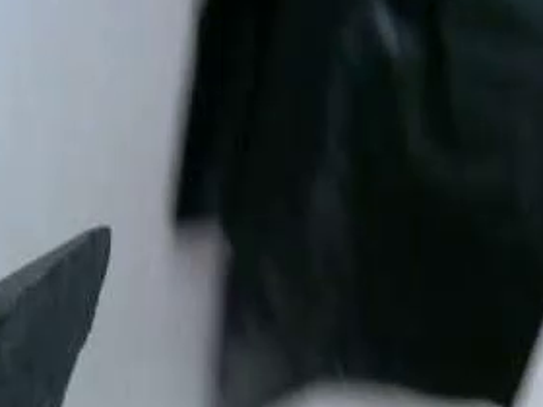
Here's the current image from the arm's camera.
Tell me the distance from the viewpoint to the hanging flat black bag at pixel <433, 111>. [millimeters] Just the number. 402
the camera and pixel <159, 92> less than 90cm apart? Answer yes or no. Yes.
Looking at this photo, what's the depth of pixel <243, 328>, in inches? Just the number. 16.8
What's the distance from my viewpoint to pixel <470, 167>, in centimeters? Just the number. 41.8
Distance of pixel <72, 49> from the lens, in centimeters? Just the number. 36.8
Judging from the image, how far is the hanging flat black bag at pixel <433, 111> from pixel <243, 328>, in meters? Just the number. 0.166
